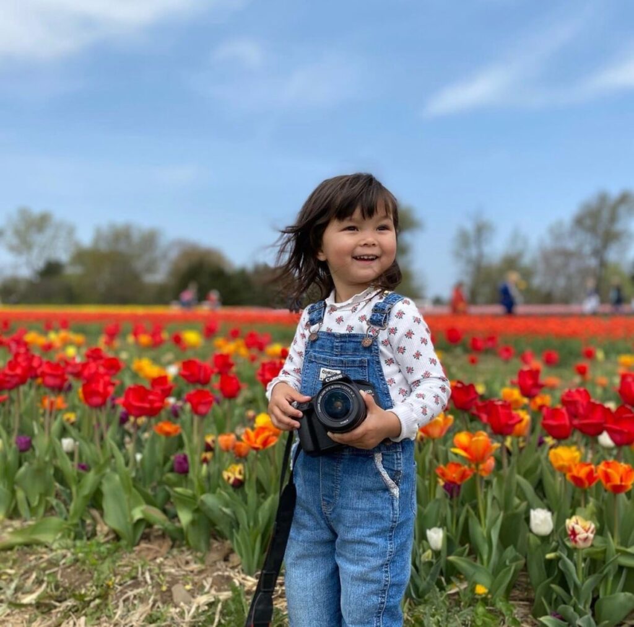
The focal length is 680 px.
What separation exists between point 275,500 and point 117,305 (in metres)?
42.3

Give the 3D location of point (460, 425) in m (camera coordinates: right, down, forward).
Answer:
(0.67, 0.52, 3.15)

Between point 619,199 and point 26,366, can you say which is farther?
point 619,199

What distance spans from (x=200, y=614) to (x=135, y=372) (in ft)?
9.99

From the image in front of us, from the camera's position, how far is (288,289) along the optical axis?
2178 millimetres

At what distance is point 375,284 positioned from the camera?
1.89 metres

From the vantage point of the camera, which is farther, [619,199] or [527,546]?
[619,199]

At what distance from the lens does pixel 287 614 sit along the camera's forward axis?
7.18ft

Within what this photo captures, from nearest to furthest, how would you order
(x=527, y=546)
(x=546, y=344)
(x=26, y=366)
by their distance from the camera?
1. (x=527, y=546)
2. (x=26, y=366)
3. (x=546, y=344)

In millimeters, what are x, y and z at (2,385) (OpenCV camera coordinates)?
(-1476, 339, 3182)

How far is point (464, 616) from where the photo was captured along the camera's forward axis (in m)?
2.10

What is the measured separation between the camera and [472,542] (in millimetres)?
2320

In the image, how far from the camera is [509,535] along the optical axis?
92.5 inches

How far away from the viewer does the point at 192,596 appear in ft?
7.80

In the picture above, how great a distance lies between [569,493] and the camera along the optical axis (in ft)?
7.97

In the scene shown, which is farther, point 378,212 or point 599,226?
point 599,226

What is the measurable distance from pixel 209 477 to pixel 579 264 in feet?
151

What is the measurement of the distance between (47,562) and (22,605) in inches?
8.6

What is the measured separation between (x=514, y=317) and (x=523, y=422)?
11.3 metres

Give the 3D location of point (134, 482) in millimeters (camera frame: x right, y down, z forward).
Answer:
(-733, 681, 2725)

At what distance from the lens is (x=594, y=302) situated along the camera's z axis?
24.5 m

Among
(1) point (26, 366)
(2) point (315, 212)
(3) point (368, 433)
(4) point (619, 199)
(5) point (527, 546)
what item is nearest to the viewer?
(3) point (368, 433)

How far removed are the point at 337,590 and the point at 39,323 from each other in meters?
11.8
